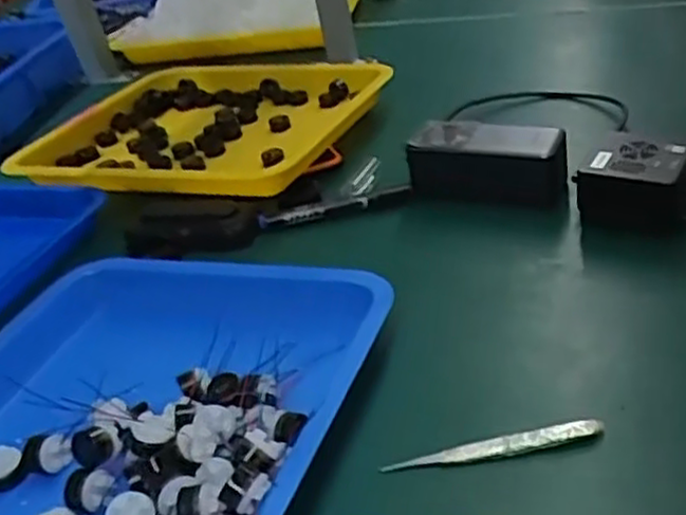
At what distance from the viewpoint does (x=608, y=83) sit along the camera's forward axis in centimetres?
102.0

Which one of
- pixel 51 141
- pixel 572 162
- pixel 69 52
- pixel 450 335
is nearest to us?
pixel 450 335

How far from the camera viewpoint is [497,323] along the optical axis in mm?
489

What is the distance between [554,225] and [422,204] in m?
0.116

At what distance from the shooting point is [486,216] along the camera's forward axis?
0.600 meters

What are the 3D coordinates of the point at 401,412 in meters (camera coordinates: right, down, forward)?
(0.036, 0.094, 0.454)

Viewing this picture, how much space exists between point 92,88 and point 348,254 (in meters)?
0.571

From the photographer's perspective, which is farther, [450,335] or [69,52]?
[69,52]

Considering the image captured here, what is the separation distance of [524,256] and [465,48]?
2.093ft

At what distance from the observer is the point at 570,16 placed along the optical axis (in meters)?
0.992

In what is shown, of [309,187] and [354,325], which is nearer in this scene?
[354,325]

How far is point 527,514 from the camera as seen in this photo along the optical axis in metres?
0.389

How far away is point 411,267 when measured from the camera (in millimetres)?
556

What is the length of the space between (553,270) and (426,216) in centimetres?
12.8

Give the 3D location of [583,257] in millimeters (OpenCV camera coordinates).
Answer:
(176, 0, 529)

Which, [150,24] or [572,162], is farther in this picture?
[150,24]

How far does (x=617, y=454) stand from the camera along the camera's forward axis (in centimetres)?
38.6

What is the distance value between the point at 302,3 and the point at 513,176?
1.664 ft

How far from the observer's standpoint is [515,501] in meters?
0.391

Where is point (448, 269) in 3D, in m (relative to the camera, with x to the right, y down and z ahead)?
(0.079, 0.009, 0.549)

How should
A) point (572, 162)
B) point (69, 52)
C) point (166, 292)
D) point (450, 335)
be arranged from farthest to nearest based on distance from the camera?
point (69, 52)
point (572, 162)
point (166, 292)
point (450, 335)

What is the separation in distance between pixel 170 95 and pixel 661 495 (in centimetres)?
70.3

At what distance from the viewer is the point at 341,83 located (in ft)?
2.633
